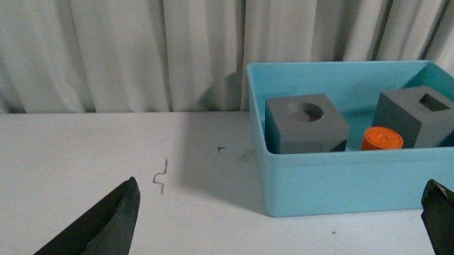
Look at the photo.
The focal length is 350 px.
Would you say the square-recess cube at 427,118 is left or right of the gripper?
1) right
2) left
1
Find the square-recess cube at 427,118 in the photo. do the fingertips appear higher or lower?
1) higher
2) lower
2
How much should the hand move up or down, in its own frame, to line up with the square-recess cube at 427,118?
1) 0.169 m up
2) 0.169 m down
2
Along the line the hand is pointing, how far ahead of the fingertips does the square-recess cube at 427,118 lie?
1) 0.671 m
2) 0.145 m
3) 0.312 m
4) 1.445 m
3
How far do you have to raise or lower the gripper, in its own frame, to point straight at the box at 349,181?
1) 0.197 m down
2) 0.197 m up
1
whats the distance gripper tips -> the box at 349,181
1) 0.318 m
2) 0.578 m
1
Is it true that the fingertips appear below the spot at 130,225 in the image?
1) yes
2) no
2
